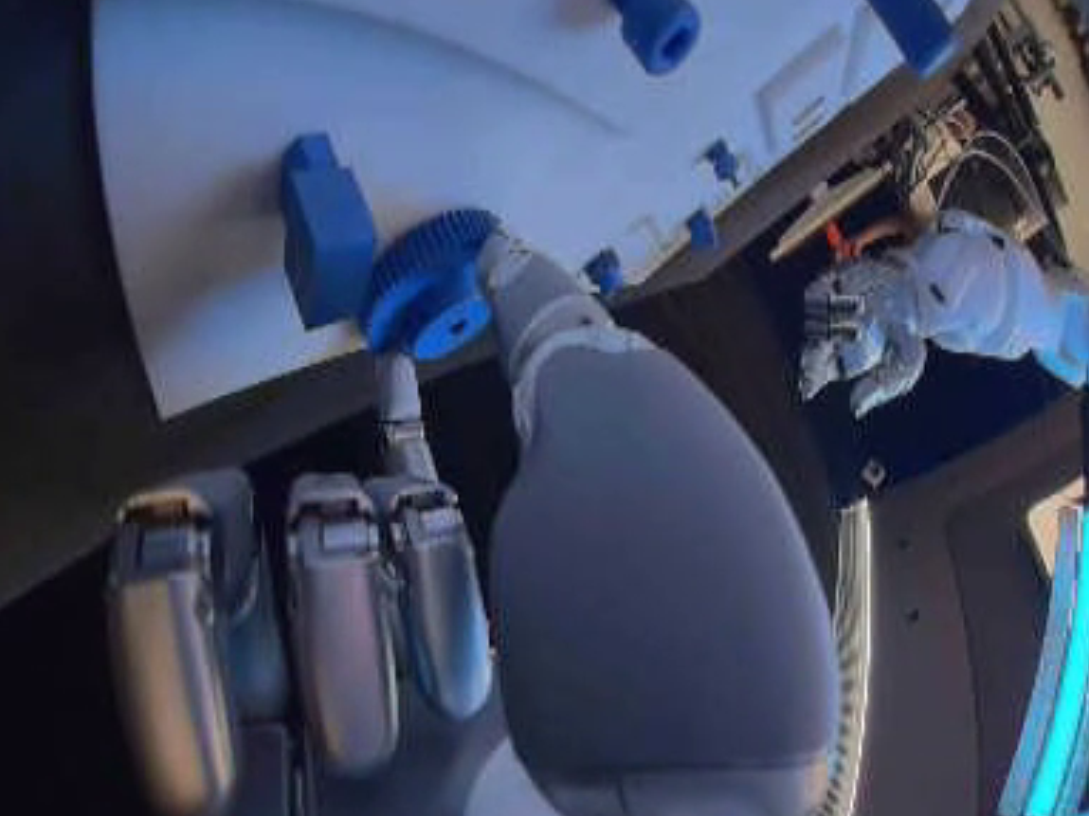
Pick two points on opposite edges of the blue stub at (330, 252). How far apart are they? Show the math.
Physical span ≈ 3.2 cm
Edge pixels: (320, 134), (336, 321)
Span in pixels = √((336 − 320)² + (321 − 134)²) = 188 px
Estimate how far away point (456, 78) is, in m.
0.071
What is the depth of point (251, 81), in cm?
4.7
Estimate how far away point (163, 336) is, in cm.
8.0
